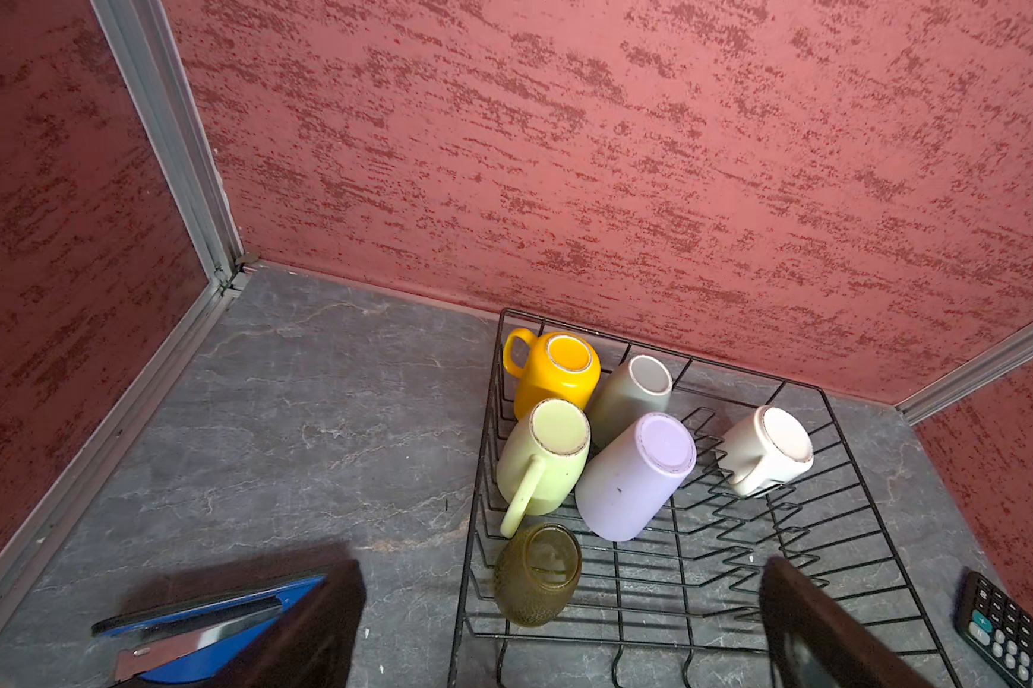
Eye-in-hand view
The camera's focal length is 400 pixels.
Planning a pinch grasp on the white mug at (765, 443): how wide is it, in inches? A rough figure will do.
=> 4
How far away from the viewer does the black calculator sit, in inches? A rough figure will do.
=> 20
